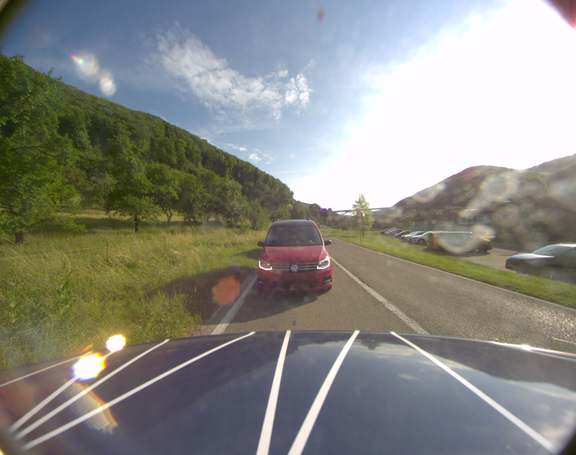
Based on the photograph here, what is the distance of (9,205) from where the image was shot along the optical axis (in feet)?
28.2

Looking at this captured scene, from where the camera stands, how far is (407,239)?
30.7 m

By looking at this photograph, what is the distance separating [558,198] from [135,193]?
4260cm

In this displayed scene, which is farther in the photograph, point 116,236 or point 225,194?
point 225,194

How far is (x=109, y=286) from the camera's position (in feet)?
15.2

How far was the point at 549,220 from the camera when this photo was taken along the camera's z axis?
67.0 ft

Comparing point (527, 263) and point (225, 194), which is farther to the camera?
point (225, 194)

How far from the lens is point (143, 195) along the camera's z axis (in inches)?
784

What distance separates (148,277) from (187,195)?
19663 millimetres

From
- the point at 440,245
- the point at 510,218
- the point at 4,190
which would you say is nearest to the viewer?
the point at 4,190

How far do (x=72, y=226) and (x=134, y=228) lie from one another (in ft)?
28.7

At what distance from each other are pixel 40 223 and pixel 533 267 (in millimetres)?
26085

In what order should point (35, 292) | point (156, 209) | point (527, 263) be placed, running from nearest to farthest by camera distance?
1. point (35, 292)
2. point (527, 263)
3. point (156, 209)

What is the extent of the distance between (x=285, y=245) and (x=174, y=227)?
21111 millimetres

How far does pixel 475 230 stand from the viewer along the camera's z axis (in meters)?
42.3

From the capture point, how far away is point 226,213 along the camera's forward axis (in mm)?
28833

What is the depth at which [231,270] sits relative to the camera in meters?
7.12

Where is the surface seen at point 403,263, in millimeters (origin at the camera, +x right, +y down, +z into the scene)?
(4987, 1470, 8853)

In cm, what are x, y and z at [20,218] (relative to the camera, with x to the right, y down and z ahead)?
(-1440, -59, 1083)

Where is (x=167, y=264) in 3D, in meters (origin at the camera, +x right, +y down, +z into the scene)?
(-5.68, 1.63, 9.46)

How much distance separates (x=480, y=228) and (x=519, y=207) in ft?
54.9

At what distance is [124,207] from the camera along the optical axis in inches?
668

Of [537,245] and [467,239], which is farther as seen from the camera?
[537,245]
